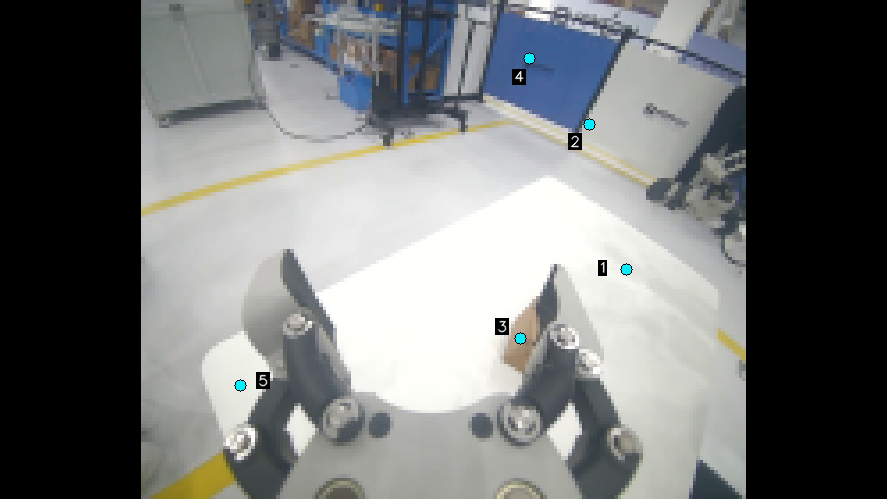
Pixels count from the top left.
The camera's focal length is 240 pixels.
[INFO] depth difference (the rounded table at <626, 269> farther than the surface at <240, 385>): 0.33 meters
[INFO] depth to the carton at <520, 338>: 0.35 meters
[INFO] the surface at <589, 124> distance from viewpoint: 2.84 meters
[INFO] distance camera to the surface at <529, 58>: 2.96 meters
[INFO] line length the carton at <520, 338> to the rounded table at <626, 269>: 0.43 meters
